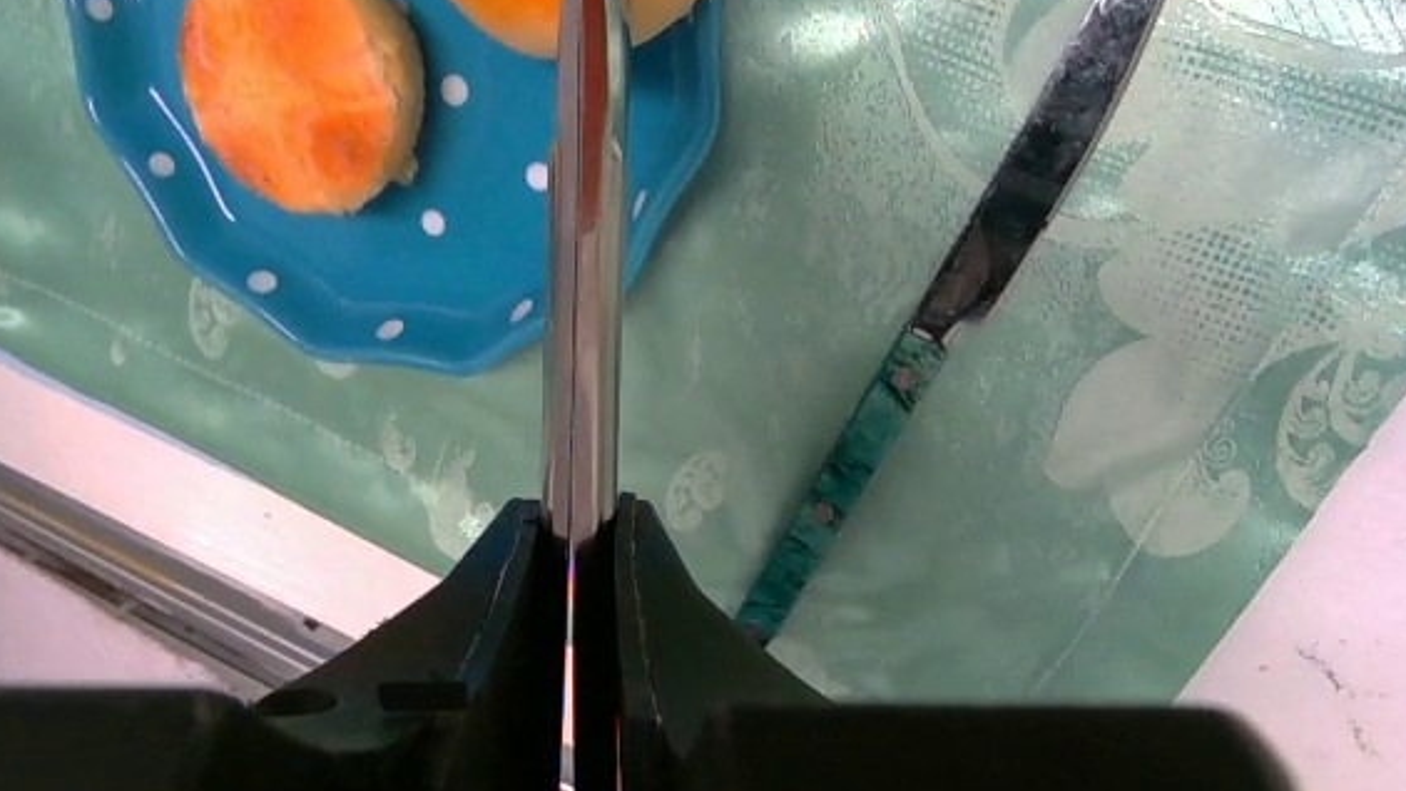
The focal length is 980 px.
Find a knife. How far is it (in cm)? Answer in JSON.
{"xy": [1088, 78], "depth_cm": 21.7}
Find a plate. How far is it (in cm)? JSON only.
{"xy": [431, 277], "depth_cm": 28.8}
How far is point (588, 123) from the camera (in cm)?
13.5
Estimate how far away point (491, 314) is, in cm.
28.1
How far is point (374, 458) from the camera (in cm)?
32.5
